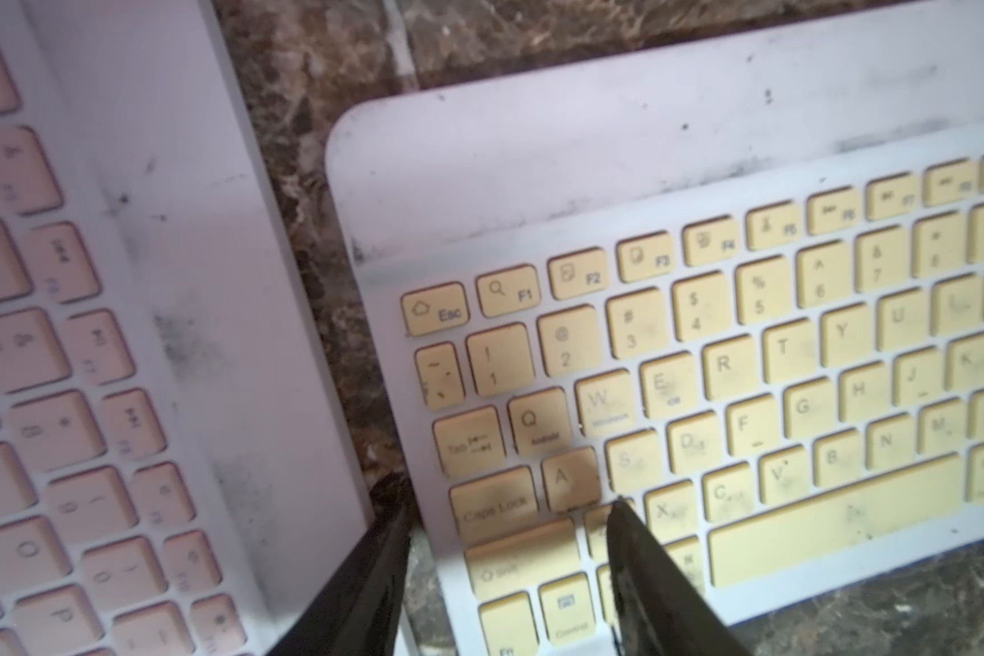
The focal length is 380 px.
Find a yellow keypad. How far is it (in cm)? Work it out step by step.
Pixel: (711, 240)
Edge pixels: (684, 247), (740, 235)
Apparent size = √((740 − 684)² + (247 − 235)²) = 57 px
Actual size ≈ 1.5 cm
Depth = focal length × actual size ÷ apparent size = 380 × 1.5 ÷ 57 = 10.0 cm
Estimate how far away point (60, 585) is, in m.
0.09
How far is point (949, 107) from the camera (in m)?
0.10
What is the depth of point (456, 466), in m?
0.09
